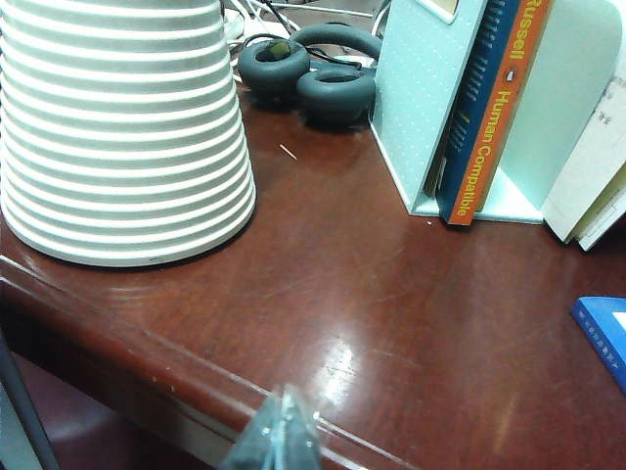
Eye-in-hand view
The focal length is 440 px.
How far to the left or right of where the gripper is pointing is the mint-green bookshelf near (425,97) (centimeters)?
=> 8.3 centimetres right
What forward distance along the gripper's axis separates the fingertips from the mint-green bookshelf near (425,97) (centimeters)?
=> 29.0 centimetres
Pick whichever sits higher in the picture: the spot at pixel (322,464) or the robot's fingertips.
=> the robot's fingertips
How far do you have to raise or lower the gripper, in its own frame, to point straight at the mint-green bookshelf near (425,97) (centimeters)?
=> 2.9 centimetres up
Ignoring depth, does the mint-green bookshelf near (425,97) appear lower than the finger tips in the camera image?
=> no
